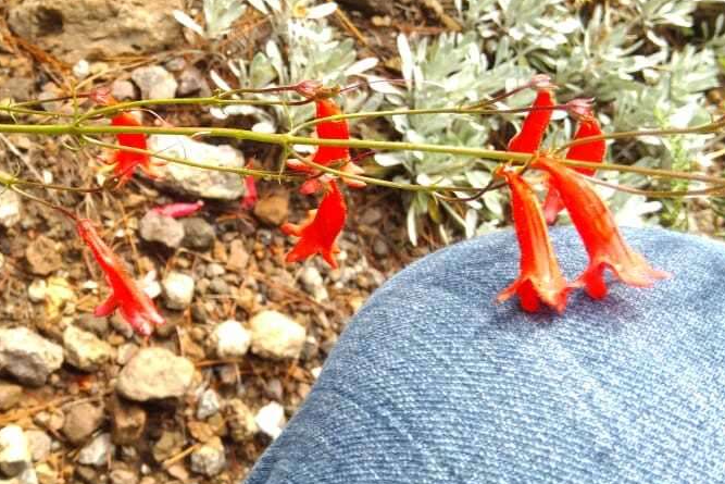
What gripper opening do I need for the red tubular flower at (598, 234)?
0.5 inches
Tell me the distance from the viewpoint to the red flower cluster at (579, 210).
8.7 inches
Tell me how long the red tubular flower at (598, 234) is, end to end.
1.2 inches
